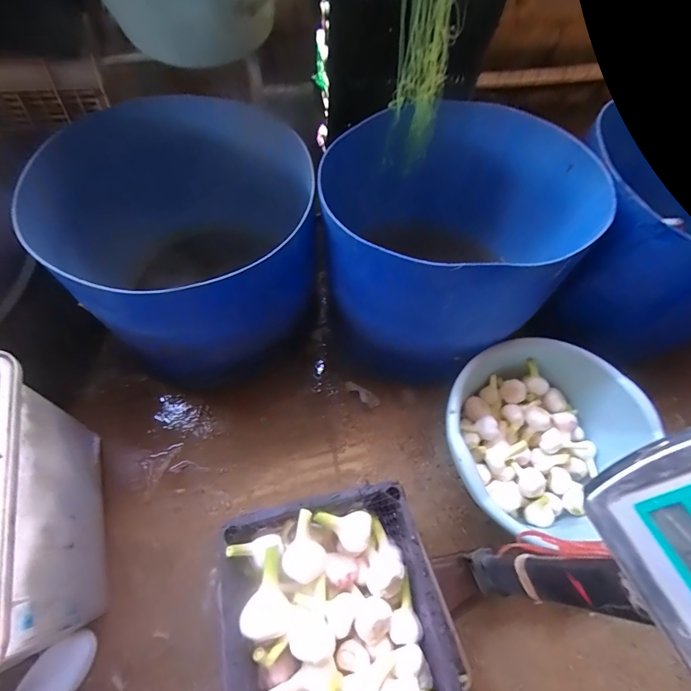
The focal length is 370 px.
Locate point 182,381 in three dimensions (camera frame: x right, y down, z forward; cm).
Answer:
(-42.9, 9.5, 98.3)

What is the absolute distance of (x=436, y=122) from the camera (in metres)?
0.91

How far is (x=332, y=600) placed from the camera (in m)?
0.57

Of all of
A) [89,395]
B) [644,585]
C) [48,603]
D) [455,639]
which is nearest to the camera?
[644,585]

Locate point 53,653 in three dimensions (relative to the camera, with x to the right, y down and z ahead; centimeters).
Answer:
(-53.2, 56.1, 68.1)

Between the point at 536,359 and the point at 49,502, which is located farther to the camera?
the point at 536,359

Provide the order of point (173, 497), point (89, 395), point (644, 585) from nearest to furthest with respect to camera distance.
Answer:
1. point (644, 585)
2. point (173, 497)
3. point (89, 395)

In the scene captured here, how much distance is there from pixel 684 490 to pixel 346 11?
3.430 ft

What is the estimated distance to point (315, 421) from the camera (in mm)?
958

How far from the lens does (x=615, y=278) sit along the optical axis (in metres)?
0.80

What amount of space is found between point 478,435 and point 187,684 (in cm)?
77.4

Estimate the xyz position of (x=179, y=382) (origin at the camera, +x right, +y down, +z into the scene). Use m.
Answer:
(-0.436, 0.096, 0.984)

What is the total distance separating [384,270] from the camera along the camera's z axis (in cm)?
69.6

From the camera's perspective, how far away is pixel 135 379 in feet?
3.22

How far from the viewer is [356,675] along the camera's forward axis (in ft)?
1.73

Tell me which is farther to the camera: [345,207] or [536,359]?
[345,207]

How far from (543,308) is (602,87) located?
1.33 metres

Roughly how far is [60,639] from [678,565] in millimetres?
963

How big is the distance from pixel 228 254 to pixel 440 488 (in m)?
0.96

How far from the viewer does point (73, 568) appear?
0.65 metres

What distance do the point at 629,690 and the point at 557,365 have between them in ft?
2.15

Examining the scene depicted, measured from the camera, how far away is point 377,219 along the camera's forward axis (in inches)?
43.22

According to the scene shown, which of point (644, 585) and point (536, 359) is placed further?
point (536, 359)
